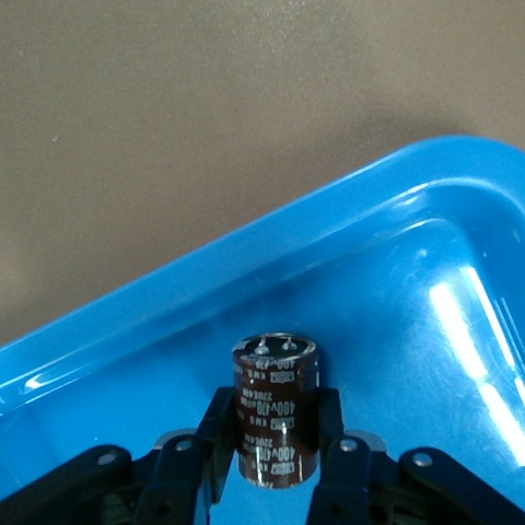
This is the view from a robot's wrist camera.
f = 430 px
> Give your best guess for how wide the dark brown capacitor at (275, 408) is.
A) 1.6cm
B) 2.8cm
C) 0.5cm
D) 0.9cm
B
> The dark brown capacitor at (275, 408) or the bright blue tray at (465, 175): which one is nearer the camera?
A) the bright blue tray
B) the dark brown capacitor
A
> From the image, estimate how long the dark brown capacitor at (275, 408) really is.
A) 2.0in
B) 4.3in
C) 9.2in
A
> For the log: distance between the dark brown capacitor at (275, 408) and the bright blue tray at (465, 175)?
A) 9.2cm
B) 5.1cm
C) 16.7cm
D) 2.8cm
A
